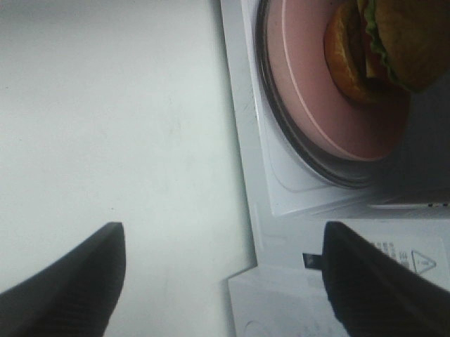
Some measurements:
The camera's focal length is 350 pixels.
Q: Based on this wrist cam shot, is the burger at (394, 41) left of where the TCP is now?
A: No
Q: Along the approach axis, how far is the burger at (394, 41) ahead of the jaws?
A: 206 mm ahead.
